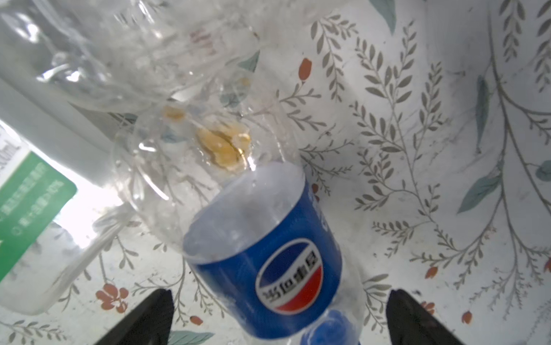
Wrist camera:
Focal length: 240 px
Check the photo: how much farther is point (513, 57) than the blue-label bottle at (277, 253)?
4.9cm
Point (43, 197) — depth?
8.4cm
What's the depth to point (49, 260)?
9.0cm
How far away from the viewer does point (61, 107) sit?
9.7cm
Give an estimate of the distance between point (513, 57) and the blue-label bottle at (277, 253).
16.4cm
